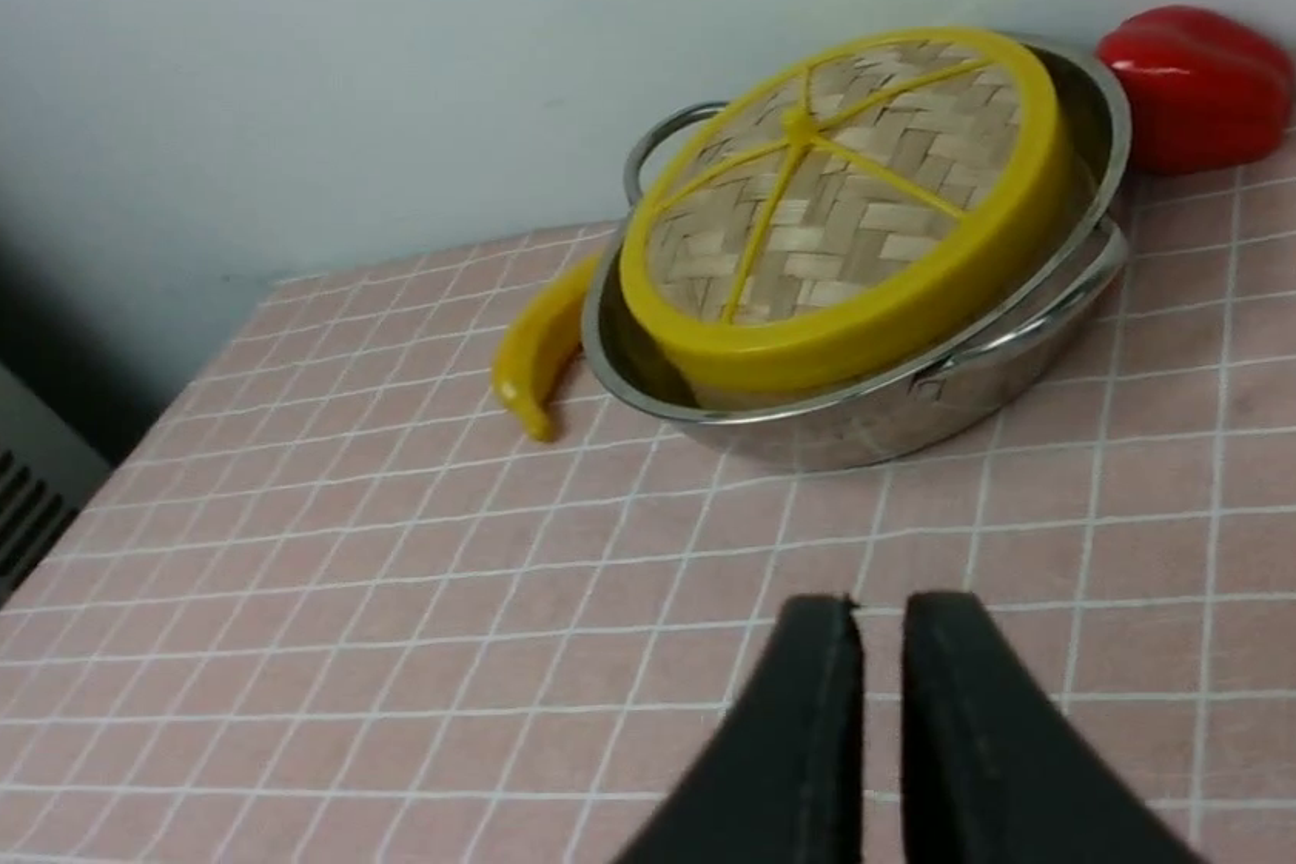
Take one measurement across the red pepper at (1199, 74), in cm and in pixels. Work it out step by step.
Physical span ≈ 7.9 cm
Endpoints: (1182, 6), (1222, 166)
Span in the image = √((1222 − 1182)² + (166 − 6)²) = 165 px
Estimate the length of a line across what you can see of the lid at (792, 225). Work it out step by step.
Physical span ≈ 21.4 cm
Endpoints: (637, 316), (1048, 77)
Span in the image = √((1048 − 637)² + (316 − 77)²) = 475 px
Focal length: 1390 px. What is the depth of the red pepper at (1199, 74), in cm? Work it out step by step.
Depth = focal length × physical span ÷ span in the image = 1390 × 7.9 ÷ 165 = 66.6 cm
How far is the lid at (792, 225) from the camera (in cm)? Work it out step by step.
Depth = focal length × physical span ÷ span in the image = 1390 × 21.4 ÷ 475 = 62.6 cm
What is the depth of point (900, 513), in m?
0.603
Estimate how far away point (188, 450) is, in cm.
95.2
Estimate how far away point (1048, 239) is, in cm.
58.4
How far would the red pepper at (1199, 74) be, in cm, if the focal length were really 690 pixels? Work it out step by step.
Depth = focal length × physical span ÷ span in the image = 690 × 7.9 ÷ 165 = 33.0 cm
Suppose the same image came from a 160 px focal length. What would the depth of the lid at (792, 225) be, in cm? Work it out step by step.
Depth = focal length × physical span ÷ span in the image = 160 × 21.4 ÷ 475 = 7.2 cm
